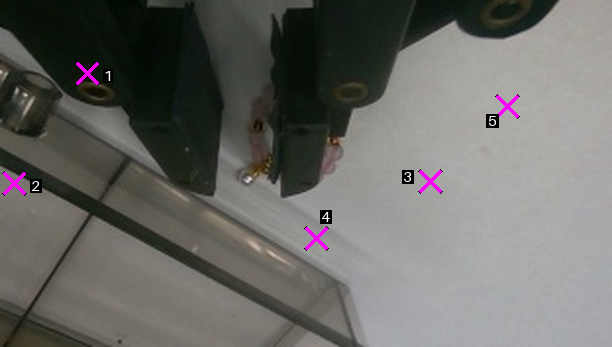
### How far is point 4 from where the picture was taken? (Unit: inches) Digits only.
5.1

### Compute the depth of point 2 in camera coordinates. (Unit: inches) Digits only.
4.4

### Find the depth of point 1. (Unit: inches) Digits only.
2.4

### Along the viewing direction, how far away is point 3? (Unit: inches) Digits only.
4.9

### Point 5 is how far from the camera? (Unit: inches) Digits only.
4.6

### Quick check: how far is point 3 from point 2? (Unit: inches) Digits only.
4.6

